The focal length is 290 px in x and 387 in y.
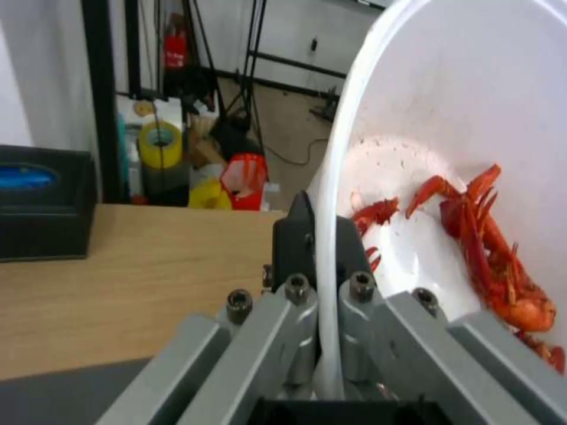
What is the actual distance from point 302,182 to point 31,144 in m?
1.892

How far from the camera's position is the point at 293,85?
299.3cm

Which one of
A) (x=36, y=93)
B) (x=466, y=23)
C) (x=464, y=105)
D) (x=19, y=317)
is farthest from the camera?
(x=36, y=93)

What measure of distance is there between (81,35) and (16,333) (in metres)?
0.529

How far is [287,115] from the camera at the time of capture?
2.826 m

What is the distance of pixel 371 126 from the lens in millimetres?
214

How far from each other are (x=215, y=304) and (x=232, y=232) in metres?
0.150

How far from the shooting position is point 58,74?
0.594m

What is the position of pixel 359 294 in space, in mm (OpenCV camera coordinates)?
(27, 21, 100)

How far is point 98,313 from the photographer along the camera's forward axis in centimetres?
47.7

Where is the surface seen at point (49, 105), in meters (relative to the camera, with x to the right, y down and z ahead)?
(-0.474, -0.165, 0.574)

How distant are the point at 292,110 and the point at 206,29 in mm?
978

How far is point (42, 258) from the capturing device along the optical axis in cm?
49.1

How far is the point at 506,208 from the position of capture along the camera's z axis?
0.761ft

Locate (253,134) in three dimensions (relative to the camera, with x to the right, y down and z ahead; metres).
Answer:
(-0.246, -0.485, 2.350)

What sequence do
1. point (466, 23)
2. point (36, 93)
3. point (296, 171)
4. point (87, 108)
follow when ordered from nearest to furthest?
point (466, 23) → point (36, 93) → point (87, 108) → point (296, 171)

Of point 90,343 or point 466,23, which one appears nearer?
point 466,23

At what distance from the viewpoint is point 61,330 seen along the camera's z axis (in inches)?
17.55

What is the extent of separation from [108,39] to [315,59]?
2680 millimetres

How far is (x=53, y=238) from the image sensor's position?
472 mm

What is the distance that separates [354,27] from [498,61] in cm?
304.9

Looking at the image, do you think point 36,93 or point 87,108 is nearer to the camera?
point 36,93

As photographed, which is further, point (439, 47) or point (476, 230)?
point (476, 230)
